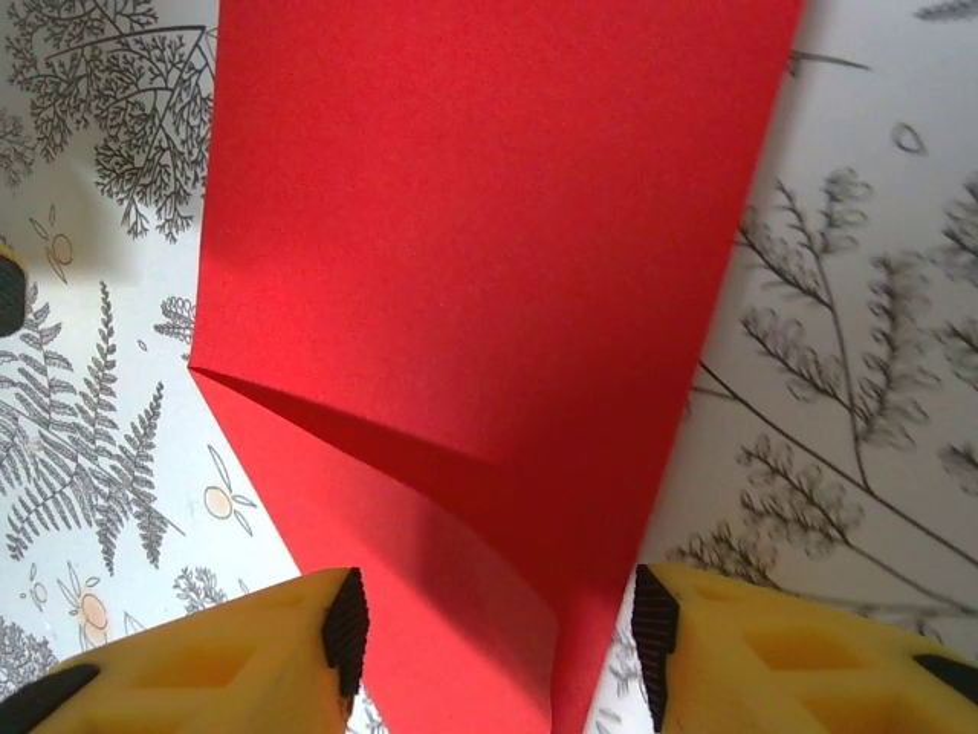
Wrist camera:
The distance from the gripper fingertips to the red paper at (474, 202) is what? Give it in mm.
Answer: About 63 mm.
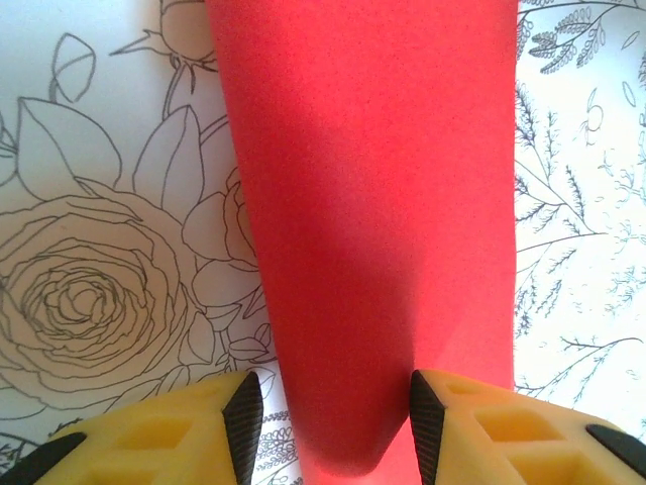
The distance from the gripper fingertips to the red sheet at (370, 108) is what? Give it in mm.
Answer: About 64 mm.
